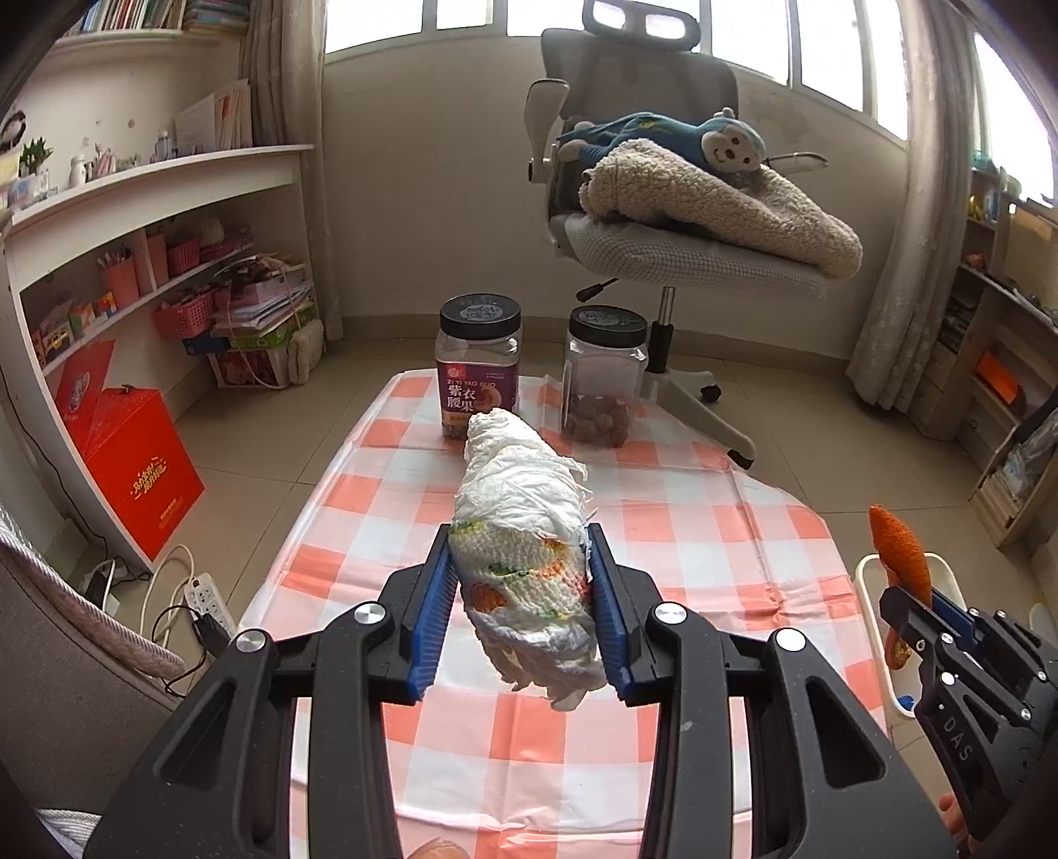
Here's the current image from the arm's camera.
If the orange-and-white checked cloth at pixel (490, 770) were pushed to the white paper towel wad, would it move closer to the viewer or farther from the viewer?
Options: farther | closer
closer
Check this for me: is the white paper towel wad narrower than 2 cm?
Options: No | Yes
No
